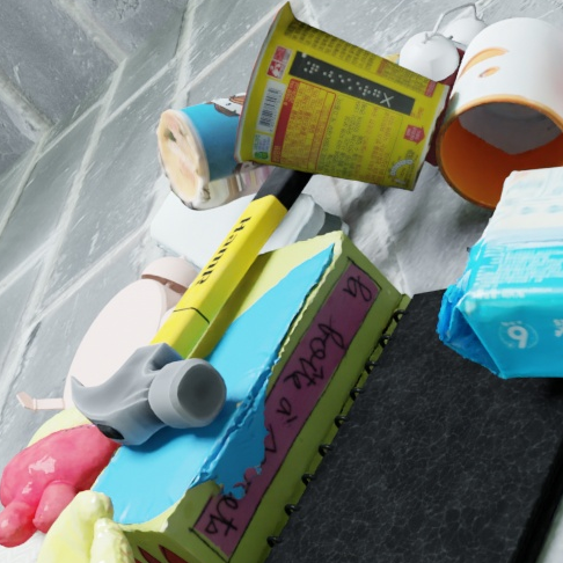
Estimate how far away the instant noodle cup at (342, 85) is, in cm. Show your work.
Edges: (249, 78), (430, 143)
Real span ≈ 11.9 cm
Span in the image = √((430 − 249)² + (143 − 78)²) = 192 px
Focal length ≈ 1060 px
Depth = focal length × real span ÷ span in the image = 1060 × 11.9 ÷ 192 = 65.7 cm
